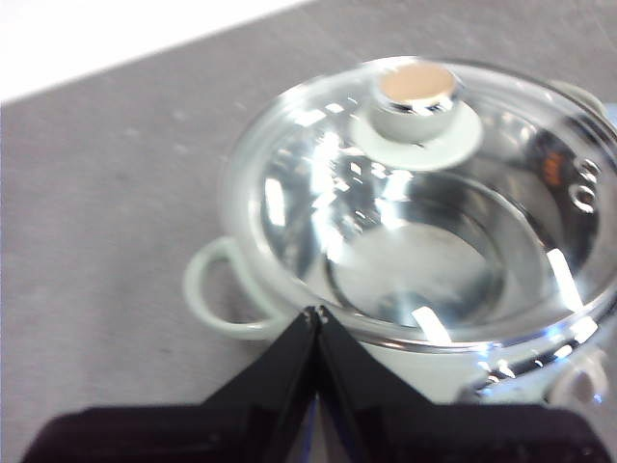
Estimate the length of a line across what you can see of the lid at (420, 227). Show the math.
True size ≈ 15.1 cm
Opposite edges: (420, 60), (420, 342)
Size in pixels = 342 - 60 = 282 px
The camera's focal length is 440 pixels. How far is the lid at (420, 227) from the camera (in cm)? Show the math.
Distance from the camera = focal length · true size / size in pixels = 440 · 15.1 / 282 = 23.6 cm
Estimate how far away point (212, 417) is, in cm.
5.6
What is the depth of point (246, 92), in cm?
62.2
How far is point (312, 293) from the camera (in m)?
0.232
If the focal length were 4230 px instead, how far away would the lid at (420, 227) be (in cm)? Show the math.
Distance from the camera = focal length · true size / size in pixels = 4230 · 15.1 / 282 = 226.5 cm
